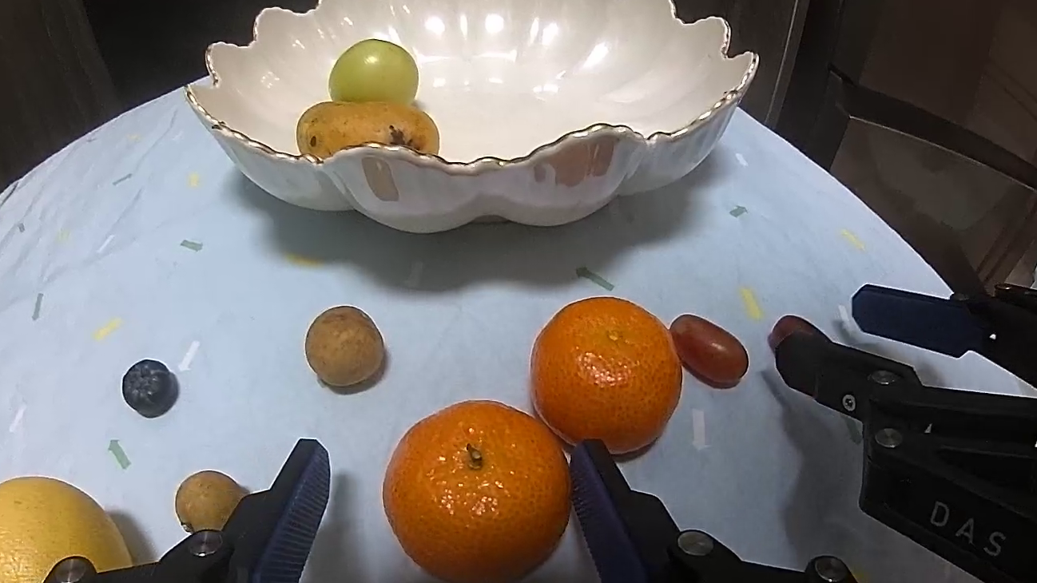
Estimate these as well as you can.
So how far away from us is the smaller brown fruit at (x=341, y=343) in this picture (cm)?
14.8 centimetres
How wide is the smaller brown fruit at (x=341, y=343), so I know how far to open the claw (cm)?
2.4 centimetres
How far does the smaller brown fruit at (x=341, y=343) sit from the blueberry at (x=150, y=390) (cm)?
7.6 centimetres
Report the depth value at the blueberry. In cm, please.
15.2 centimetres
